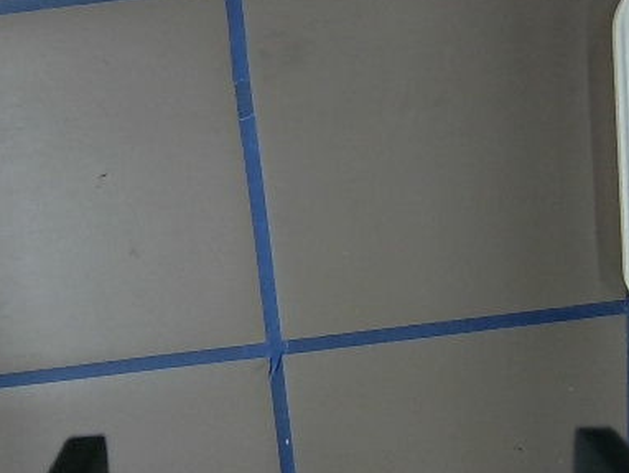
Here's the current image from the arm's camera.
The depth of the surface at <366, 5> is 0.452 metres.
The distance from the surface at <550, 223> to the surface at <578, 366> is 0.104 metres.
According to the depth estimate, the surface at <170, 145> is 0.471 metres from the camera.
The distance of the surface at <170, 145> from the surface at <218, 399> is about 0.176 metres.
